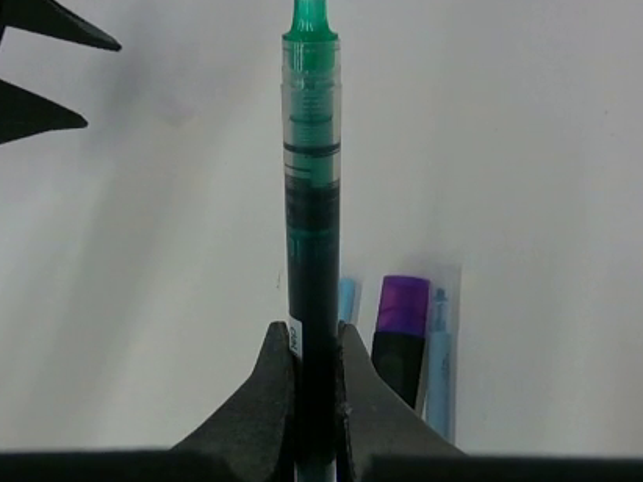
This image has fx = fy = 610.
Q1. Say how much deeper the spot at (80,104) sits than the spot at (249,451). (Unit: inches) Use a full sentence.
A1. The depth of the spot at (80,104) exceeds that of the spot at (249,451) by 17.7 inches.

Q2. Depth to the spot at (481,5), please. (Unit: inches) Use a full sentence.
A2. The spot at (481,5) lies at roughly 16.0 inches from the camera.

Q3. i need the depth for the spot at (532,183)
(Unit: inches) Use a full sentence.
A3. The distance from the camera to the spot at (532,183) is 13.4 inches.

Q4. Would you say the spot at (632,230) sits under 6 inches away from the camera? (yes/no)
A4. No

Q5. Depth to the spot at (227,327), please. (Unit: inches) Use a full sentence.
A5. Looking through the camera, the spot at (227,327) is about 14.9 inches away.

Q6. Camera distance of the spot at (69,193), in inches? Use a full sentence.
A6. The spot at (69,193) has a depth from the camera of 19.1 inches.

